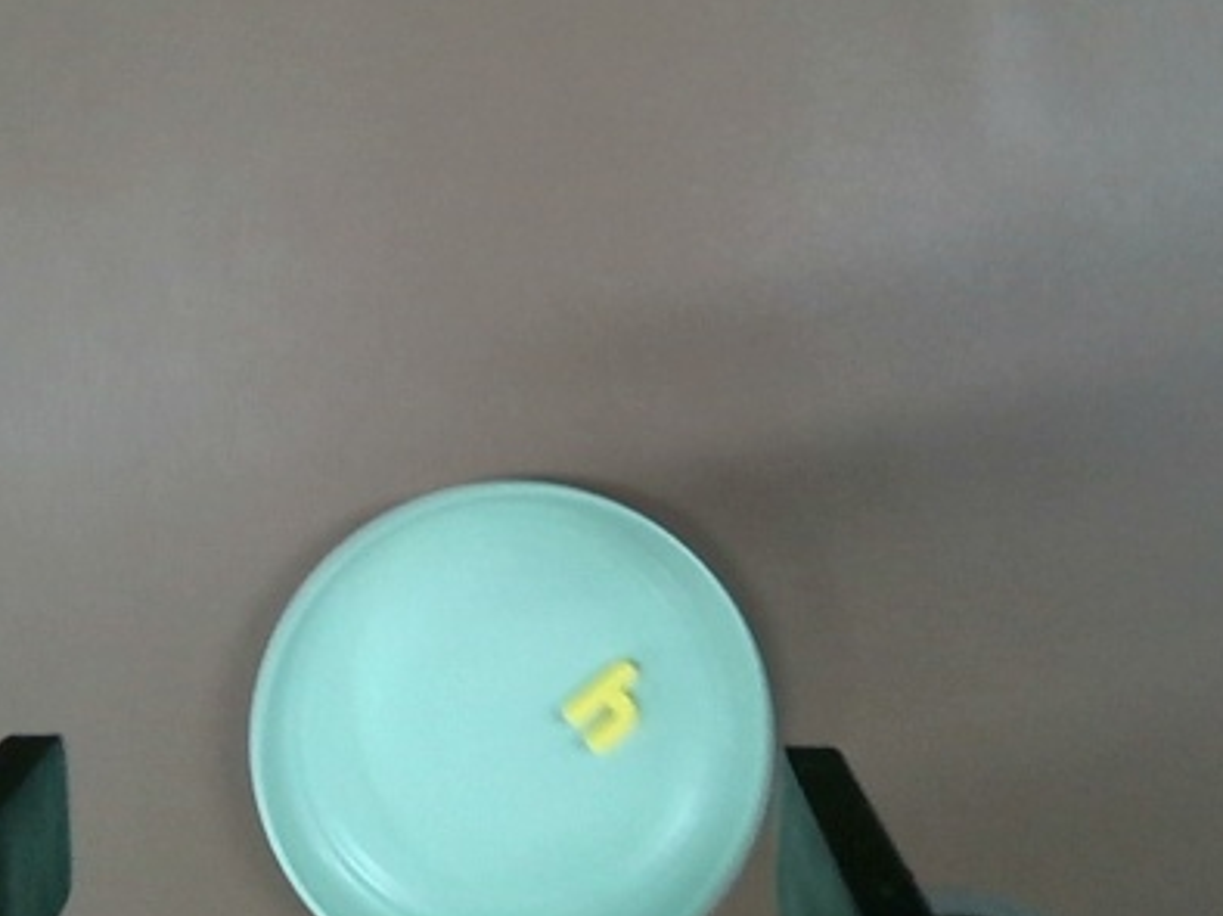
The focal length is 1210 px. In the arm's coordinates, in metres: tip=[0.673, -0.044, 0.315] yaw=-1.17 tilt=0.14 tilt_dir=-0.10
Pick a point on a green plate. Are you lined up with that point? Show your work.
Green plate: at (516, 737)
Where the gripper would land: (425, 539)
Gap right in the picture ~ 0.035 m
Gap up in the picture ~ -0.082 m
Picture right, in the arm's axes = (cos(yaw), sin(yaw)) = (cos(-1.17), sin(-1.17)) = (0.390, -0.921)
Picture up, in the arm's axes = (-sin(yaw), cos(yaw)) = (0.921, 0.390)
Move = gap right * picture right + gap up * picture up = 0.035 * (0.390, -0.921) + (-0.082) * (0.921, 0.390) = (-0.062, -0.064) m
New position = tip + move = (0.673, -0.044) + (-0.062, -0.064) = (0.611, -0.108) m
Length of the move = sqrt((-0.062)**2 + (-0.064)**2) = 0.089 m
Lined up (within 0.02 m)? 0.089 >= 0.02, so no
